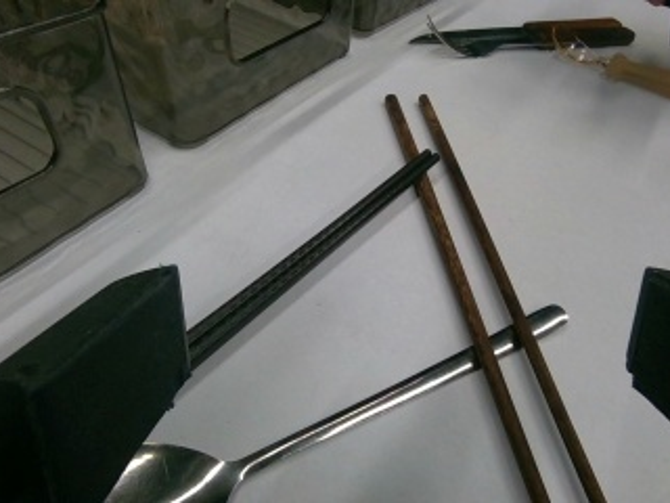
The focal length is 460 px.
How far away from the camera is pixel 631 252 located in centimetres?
20.7

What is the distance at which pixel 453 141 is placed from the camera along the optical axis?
0.835 ft

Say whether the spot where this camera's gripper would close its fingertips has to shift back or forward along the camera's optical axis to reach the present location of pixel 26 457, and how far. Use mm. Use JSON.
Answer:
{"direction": "back", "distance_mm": 56}

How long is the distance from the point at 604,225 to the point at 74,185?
236 millimetres

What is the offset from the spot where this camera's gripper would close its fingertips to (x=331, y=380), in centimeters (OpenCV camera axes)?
(-1.8, 3.7, 4.3)

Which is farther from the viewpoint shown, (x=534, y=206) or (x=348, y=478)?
(x=534, y=206)

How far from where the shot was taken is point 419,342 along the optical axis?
6.62 inches

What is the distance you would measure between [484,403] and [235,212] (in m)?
0.13

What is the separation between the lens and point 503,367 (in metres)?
0.16

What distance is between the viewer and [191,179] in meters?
0.21

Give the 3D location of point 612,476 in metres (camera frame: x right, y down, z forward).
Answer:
(0.090, 0.073, 0.140)

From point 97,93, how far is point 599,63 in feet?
1.12

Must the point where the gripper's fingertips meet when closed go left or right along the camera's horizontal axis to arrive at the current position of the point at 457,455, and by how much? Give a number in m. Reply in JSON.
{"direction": "right", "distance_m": 0.021}

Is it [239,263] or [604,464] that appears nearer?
[604,464]

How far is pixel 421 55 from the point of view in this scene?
1.047ft

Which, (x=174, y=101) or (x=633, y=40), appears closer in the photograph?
(x=174, y=101)

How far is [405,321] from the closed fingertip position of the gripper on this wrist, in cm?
6.5

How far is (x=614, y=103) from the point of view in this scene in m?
0.30

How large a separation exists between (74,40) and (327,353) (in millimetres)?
132

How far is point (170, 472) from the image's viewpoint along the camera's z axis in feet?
0.42

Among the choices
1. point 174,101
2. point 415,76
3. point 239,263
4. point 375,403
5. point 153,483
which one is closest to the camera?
point 153,483

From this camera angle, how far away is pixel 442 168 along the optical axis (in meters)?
0.24

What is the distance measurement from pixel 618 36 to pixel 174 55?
13.97 inches

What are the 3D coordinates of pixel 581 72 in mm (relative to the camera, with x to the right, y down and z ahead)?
(184, -134, 327)

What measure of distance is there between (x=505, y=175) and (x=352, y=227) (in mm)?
98

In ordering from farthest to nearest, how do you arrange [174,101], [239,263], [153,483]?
[174,101], [239,263], [153,483]

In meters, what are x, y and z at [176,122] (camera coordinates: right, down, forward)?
(-0.073, -0.060, 0.216)
